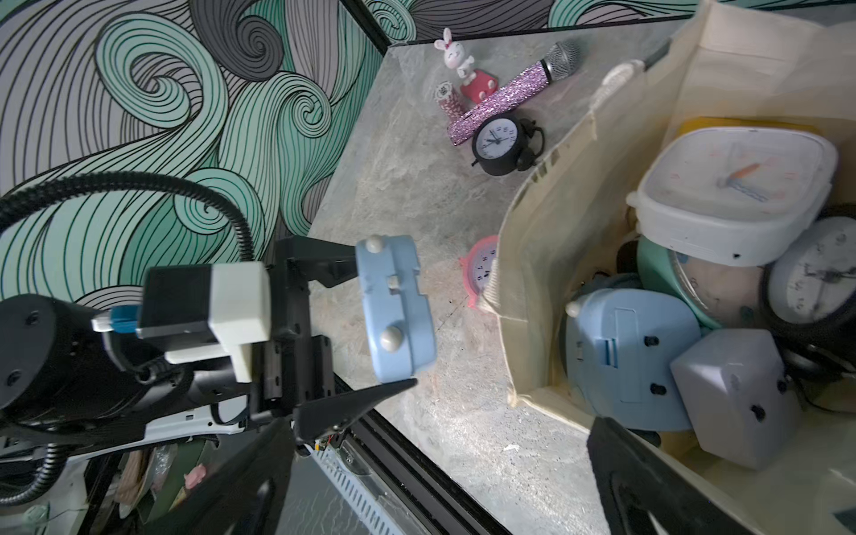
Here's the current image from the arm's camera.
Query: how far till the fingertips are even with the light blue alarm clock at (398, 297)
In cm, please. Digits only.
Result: 9.6
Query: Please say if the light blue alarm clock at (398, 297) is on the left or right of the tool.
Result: left
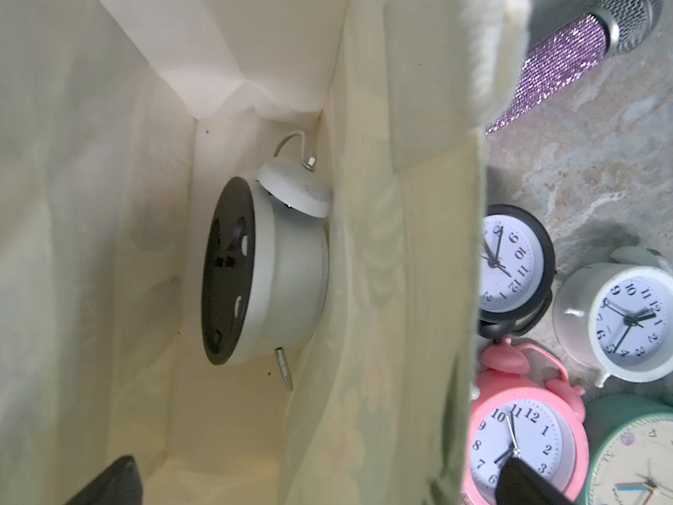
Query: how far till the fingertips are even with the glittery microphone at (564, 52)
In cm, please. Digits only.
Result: 25.7
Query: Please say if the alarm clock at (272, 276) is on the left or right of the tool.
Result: left
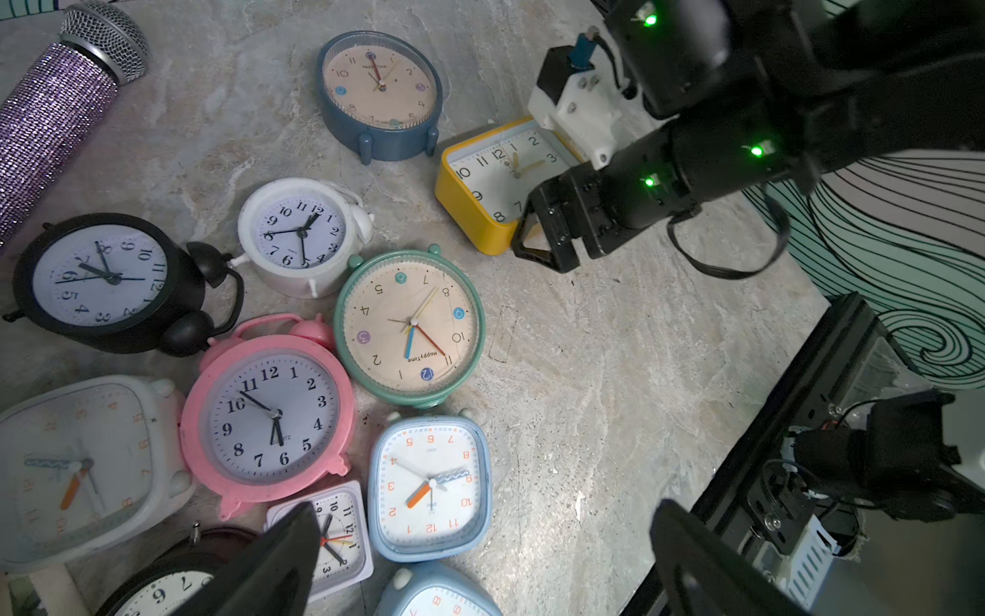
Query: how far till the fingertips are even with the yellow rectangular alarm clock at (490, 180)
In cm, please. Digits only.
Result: 28.7
